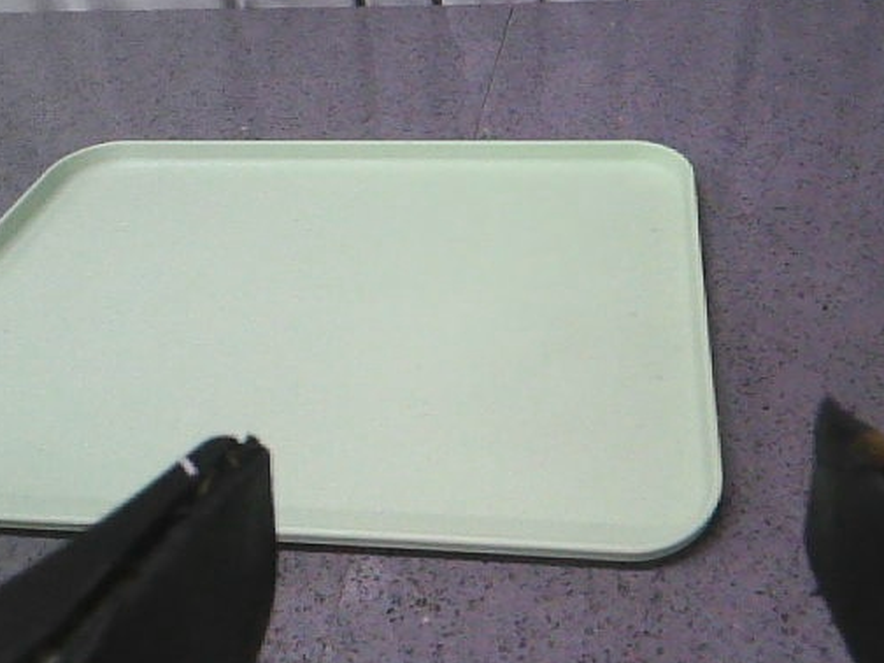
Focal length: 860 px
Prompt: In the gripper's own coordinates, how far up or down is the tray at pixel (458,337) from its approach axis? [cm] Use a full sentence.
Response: The up/down move of the end effector in its own frame that lines it up with the tray at pixel (458,337) is 10.2 centimeters down.

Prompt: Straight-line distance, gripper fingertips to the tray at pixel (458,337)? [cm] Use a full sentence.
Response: The distance separating the tray at pixel (458,337) from the fingertips is 27.7 centimeters.

